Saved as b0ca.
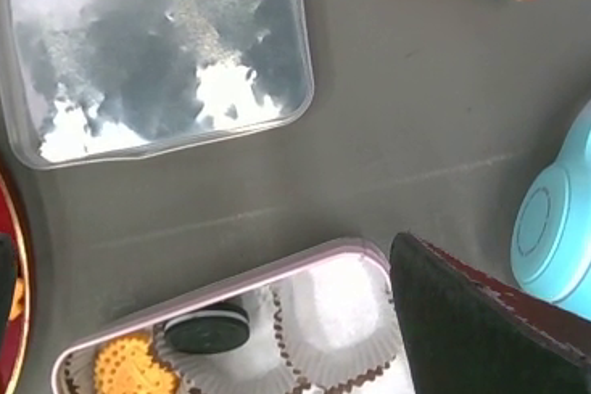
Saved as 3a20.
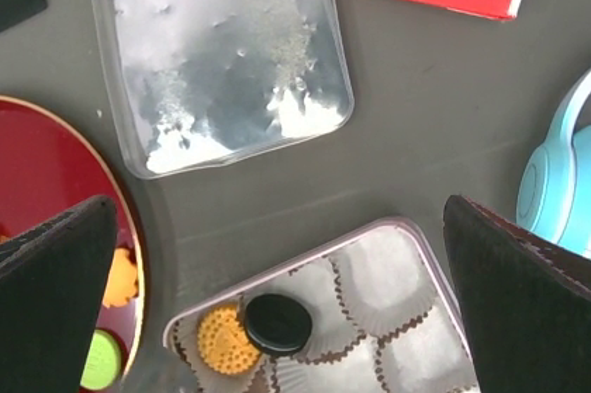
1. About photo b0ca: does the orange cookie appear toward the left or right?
Left.
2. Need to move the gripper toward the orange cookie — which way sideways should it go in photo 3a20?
Left.
